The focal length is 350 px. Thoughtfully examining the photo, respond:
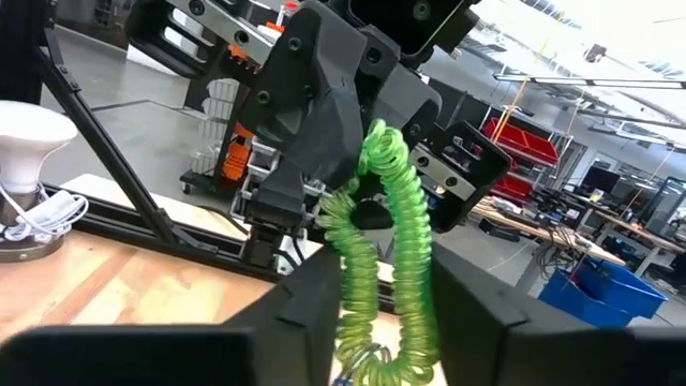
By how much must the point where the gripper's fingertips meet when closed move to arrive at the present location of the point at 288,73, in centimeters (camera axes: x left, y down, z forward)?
(3.3, -6.8, 3.2)

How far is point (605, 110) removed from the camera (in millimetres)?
4742

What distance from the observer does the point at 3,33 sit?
406 mm

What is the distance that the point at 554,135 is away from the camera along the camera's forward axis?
4.951m

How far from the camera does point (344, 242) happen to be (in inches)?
3.93

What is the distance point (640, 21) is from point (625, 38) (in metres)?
0.207

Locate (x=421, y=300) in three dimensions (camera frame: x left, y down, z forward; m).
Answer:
(-0.020, 0.028, 0.090)

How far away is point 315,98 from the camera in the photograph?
5.40 inches

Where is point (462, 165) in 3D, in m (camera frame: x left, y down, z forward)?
(-0.064, -0.016, 0.187)

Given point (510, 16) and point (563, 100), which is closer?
point (510, 16)

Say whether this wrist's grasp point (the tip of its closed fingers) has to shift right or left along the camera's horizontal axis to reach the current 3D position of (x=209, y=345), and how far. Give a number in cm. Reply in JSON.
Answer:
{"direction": "left", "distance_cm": 2.4}

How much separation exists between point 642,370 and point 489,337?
0.095ft

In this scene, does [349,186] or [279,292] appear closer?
[279,292]

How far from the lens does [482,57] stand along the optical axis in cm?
470.5

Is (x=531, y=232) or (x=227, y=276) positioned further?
(x=531, y=232)

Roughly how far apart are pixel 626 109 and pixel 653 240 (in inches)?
70.23

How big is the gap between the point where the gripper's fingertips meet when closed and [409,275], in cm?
1.9

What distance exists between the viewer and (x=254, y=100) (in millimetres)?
145

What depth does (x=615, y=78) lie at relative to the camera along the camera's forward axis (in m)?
4.209

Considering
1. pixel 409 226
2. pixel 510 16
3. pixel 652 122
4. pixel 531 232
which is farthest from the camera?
pixel 652 122

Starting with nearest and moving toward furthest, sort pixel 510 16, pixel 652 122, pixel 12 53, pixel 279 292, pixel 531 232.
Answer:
pixel 279 292 → pixel 12 53 → pixel 531 232 → pixel 510 16 → pixel 652 122

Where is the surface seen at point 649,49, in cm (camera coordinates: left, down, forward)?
(-345.9, -164.5, 387.9)

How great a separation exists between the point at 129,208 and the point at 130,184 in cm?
9.4

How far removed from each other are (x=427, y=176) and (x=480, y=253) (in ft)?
12.655

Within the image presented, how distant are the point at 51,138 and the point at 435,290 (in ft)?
1.564

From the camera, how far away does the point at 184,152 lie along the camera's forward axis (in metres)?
3.072

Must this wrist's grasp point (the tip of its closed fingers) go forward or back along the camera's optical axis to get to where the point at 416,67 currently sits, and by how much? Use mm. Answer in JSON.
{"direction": "forward", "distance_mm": 72}
